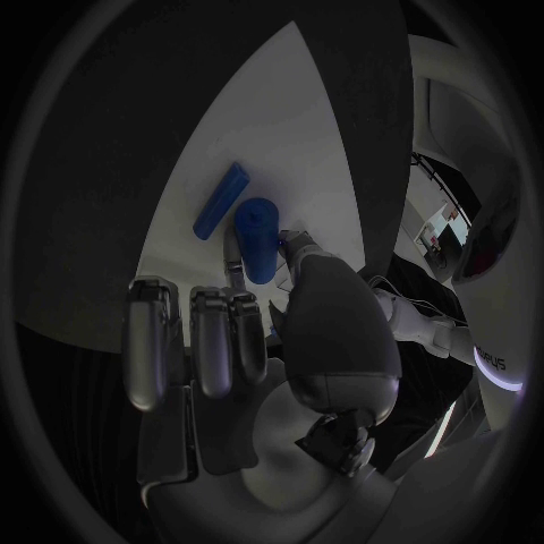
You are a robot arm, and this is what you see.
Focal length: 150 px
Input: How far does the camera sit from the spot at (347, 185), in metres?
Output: around 0.138 m
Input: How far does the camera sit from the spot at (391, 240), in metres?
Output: around 0.309 m
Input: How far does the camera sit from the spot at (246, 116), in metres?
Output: around 0.072 m
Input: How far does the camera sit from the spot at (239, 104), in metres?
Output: around 0.067 m
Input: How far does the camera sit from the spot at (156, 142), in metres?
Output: around 0.065 m
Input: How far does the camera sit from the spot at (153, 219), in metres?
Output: around 0.095 m
